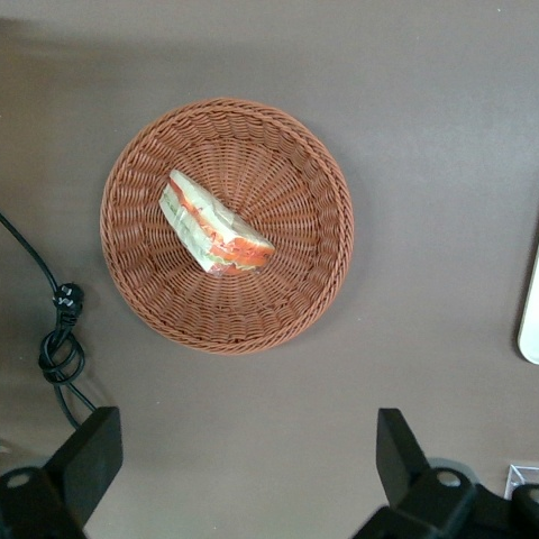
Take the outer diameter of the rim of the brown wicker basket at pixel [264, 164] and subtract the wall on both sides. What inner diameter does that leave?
Roughly 27.2 centimetres.
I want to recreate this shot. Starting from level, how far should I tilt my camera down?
Roughly 79 degrees.
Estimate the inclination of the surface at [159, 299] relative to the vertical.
Roughly 36 degrees.
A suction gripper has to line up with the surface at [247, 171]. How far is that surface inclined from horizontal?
Roughly 3 degrees.
